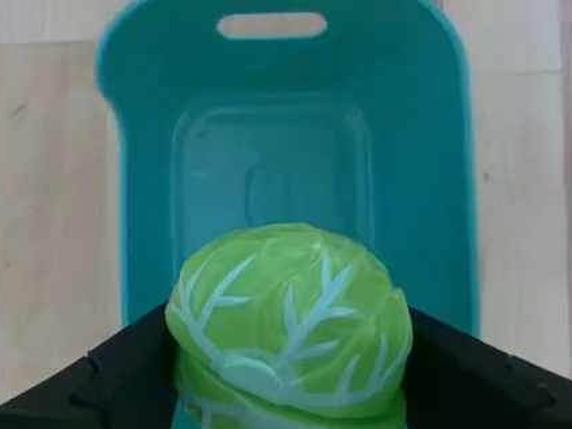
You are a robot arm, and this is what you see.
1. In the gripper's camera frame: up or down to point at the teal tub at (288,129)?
up
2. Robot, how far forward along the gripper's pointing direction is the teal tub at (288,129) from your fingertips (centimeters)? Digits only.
8.5
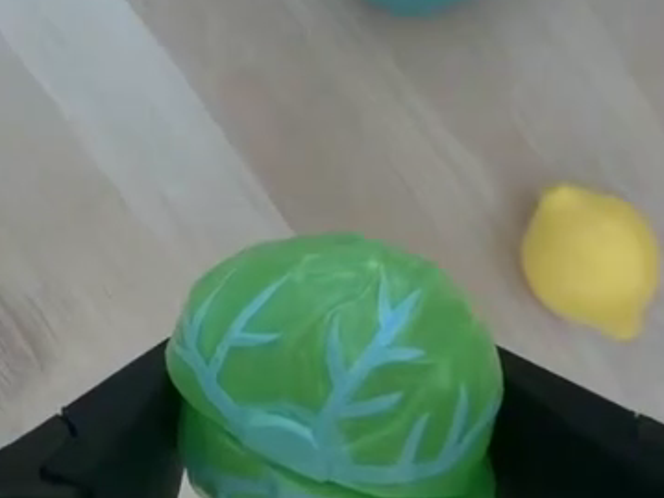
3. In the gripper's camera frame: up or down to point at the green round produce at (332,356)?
up
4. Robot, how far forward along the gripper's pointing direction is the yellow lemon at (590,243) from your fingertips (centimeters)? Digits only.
9.3
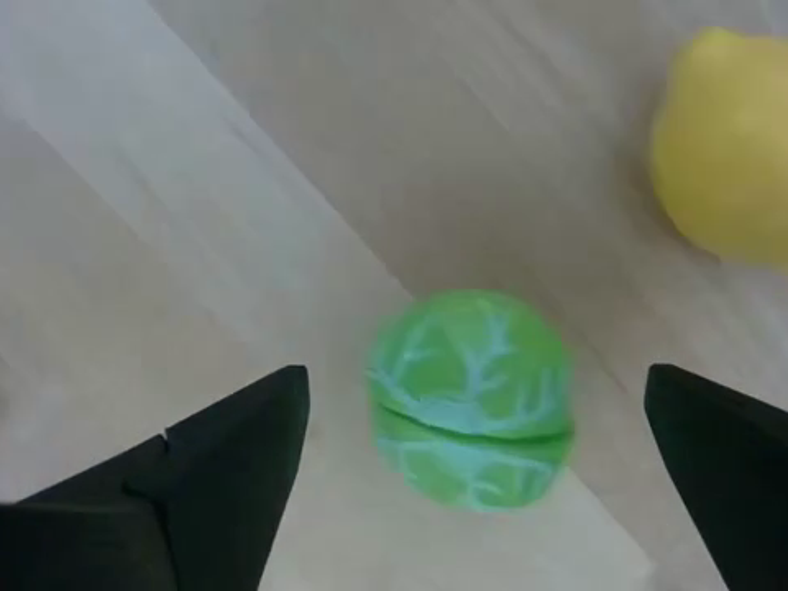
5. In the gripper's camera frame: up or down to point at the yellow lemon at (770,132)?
up
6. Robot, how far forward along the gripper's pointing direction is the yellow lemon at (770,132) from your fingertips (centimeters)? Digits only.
1.0
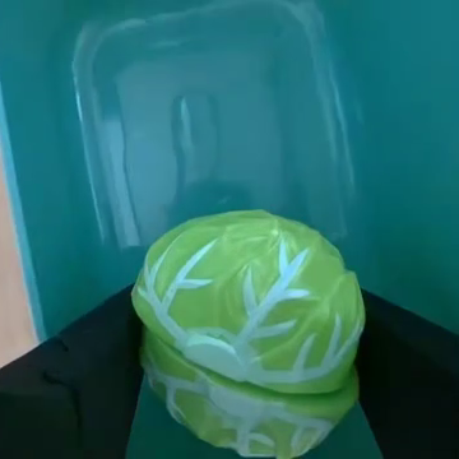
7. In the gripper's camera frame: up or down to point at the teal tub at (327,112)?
up
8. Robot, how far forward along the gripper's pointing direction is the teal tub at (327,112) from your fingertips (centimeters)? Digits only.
3.6
